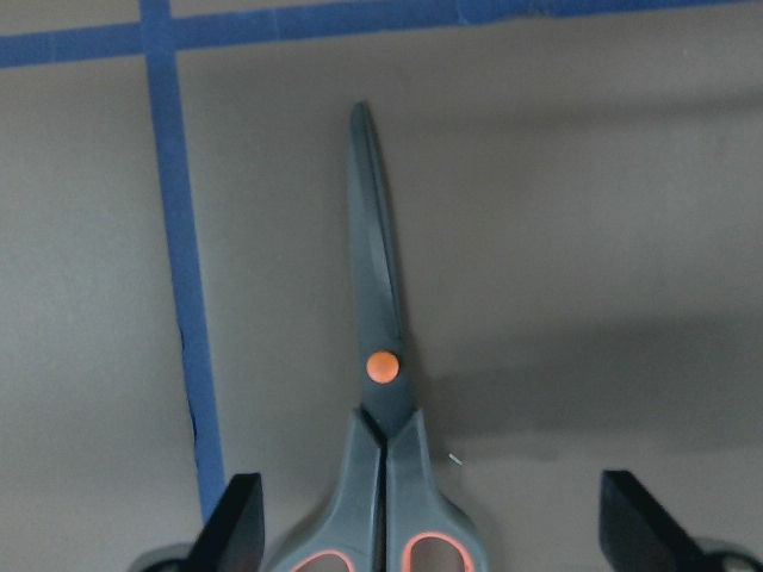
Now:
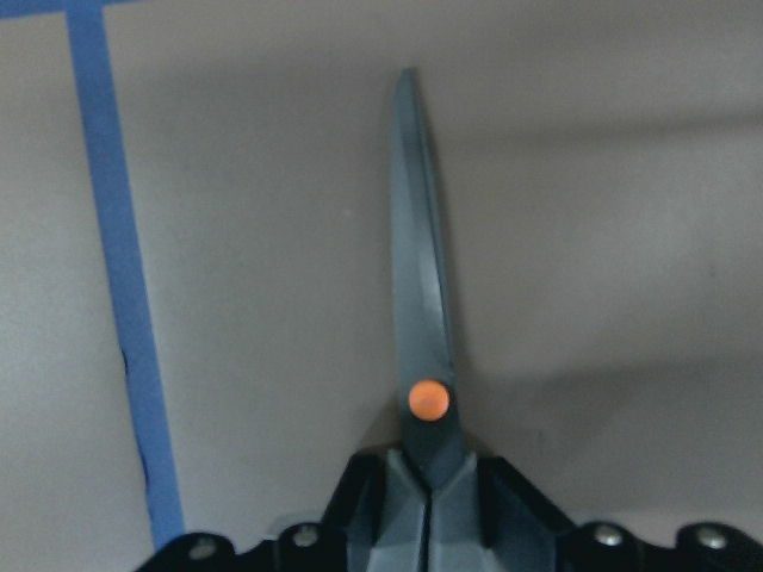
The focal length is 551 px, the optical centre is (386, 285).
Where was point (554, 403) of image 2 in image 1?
[529, 385]
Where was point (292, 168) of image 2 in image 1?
[322, 187]
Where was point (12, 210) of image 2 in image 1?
[95, 213]
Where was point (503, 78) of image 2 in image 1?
[496, 120]
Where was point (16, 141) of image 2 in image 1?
[100, 157]
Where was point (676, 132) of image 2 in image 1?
[636, 169]
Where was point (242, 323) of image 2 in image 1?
[277, 311]
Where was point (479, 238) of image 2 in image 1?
[472, 249]
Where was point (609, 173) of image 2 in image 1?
[580, 200]
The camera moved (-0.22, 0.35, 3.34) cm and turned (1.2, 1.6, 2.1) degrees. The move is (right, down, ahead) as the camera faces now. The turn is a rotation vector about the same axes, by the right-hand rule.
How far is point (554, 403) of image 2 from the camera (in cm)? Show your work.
In image 1: (529, 385)
Lens distortion: small
Without the rotation = (529, 385) rotated by (-1.2, -1.6, -2.1) degrees = (517, 391)
Parallax in x = 517 - 554 = -37 px
Pixels from centre = 517 - 386 = 131 px
Depth = (focal length * move right - pixels from centre * move ahead) / parallax = (551 * (-0.22) - 131 * 3.34) / (-37) = (-121.22 - 437.54) / (-37) = -558.76 / (-37) = 15.1 cm
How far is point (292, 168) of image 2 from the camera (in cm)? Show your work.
In image 1: (322, 187)
Lens distortion: small
Without the rotation = (322, 187) rotated by (-1.2, -1.6, -2.1) degrees = (303, 201)
Parallax in y = 201 - 168 = 33 px
Pixels from centre = 201 - 285 = -84 px
Depth = (focal length * move down - pixels from centre * move ahead) / parallax = (551 * 0.35 - (-84) * 3.34) / 33 = (192.85 - (-280.56)) / 33 = 473.41 / 33 = 14.3 cm
